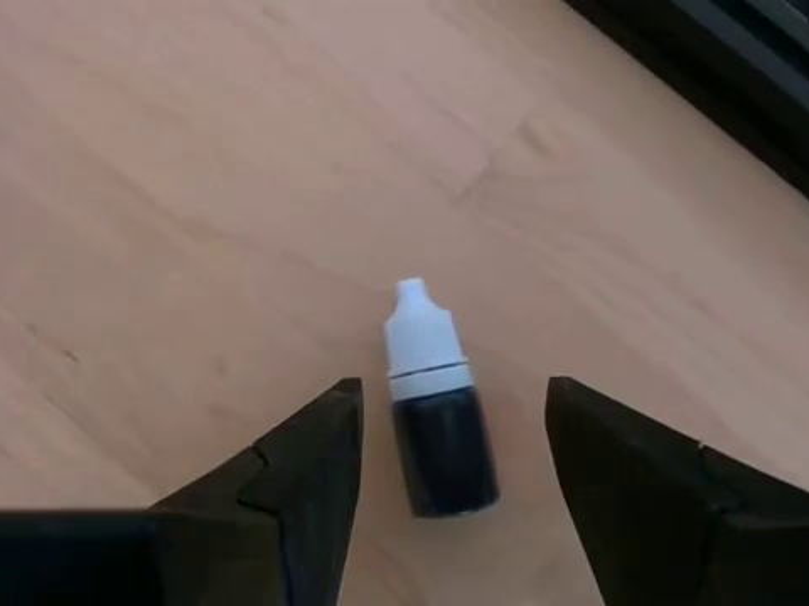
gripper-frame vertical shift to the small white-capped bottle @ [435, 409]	4 mm down
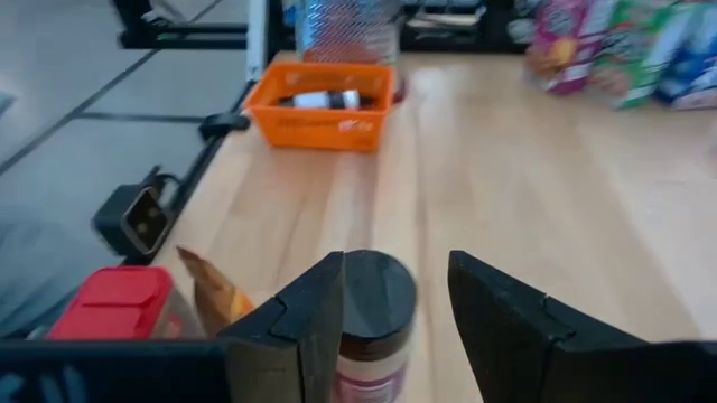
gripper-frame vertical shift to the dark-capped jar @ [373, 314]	37 mm down
